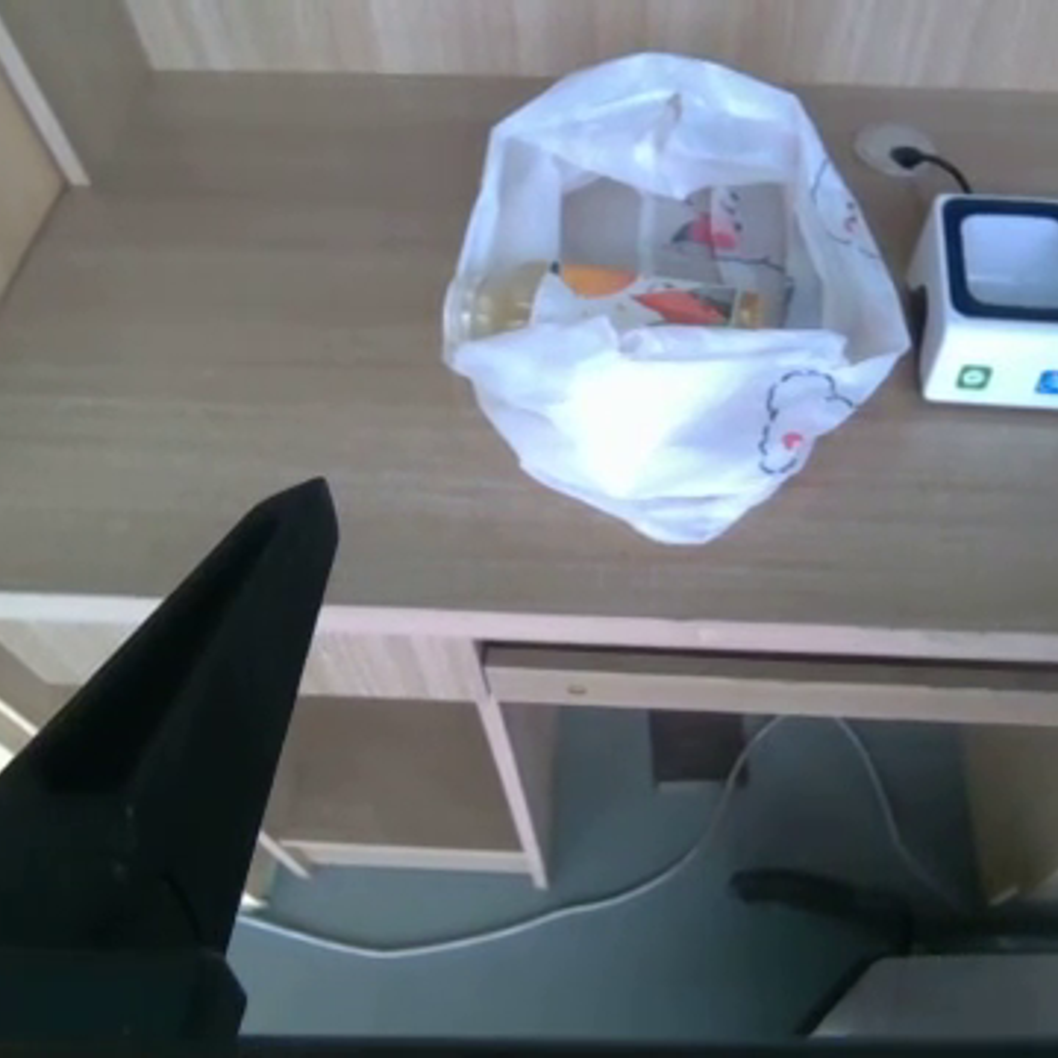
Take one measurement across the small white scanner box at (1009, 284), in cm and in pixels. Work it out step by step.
Physical span ≈ 12.2 cm
Edges: (1002, 403), (1015, 197)
Span in pixels = √((1015 - 1002)² + (403 - 197)²) = 206 px
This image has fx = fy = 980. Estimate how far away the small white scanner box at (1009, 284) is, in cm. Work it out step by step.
Distance = focal length · physical span / span in pixels = 980 · 12.2 / 206 = 58.0 cm
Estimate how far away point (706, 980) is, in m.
1.041
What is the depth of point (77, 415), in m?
0.564
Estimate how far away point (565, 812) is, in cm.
114.5
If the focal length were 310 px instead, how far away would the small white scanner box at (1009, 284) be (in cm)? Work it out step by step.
Distance = focal length · physical span / span in pixels = 310 · 12.2 / 206 = 18.4 cm
